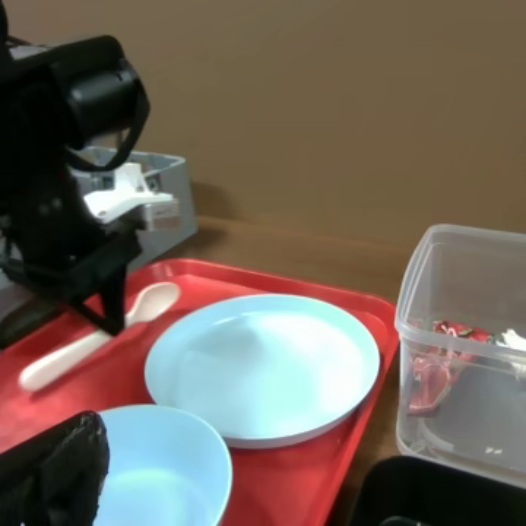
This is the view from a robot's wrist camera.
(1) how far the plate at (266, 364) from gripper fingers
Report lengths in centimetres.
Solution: Roughly 31.2 centimetres.
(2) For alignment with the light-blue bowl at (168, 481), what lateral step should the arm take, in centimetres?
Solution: Looks like 10.1 centimetres left.
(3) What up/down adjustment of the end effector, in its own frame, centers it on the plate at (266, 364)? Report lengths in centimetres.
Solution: It's 17.2 centimetres down in the gripper's frame.
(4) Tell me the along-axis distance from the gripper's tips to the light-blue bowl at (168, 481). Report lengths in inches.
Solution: Still 5.1 inches.
